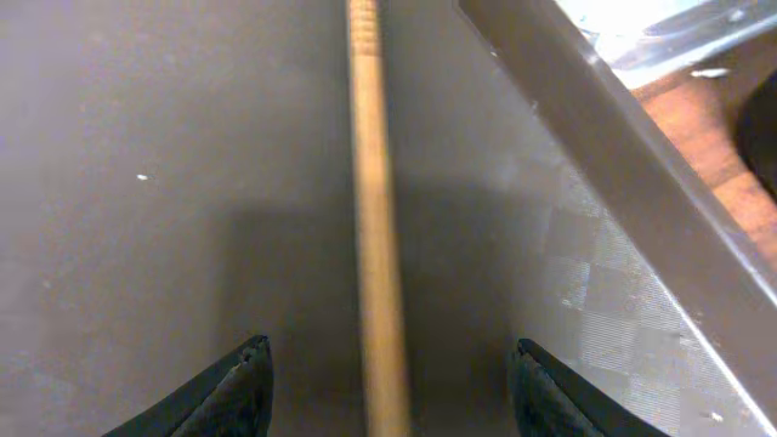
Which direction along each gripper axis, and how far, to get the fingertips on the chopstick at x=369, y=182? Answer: left by 0.5 centimeters, up by 3.3 centimeters, forward by 3.2 centimeters
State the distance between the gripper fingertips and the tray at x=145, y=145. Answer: 9.5 centimeters
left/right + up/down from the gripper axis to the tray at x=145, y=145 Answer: left by 7.4 centimeters, up by 4.0 centimeters
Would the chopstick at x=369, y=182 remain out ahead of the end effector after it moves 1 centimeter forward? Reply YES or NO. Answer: YES
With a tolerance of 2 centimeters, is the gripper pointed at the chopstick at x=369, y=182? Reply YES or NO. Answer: NO
